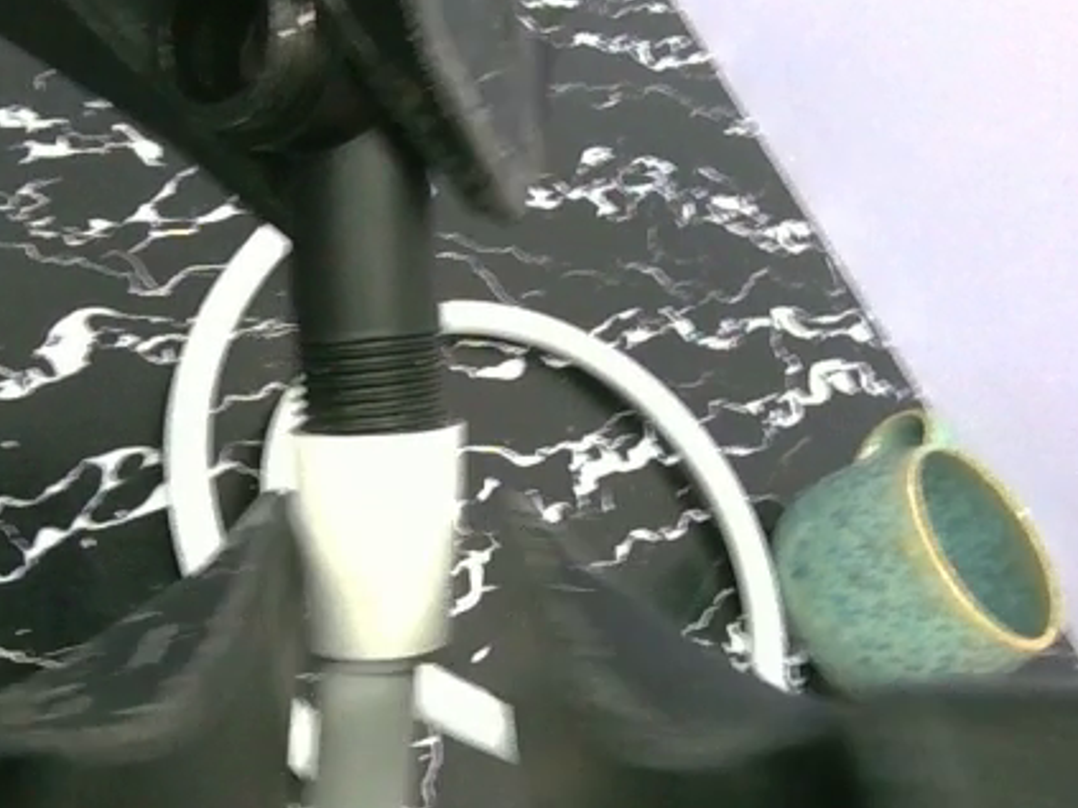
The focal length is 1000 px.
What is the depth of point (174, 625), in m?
0.095
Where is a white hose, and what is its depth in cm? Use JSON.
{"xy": [449, 704], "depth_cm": 33.6}
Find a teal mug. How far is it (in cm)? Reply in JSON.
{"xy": [916, 577], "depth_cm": 39.0}
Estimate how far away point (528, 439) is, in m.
0.429
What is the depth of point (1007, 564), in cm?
44.6
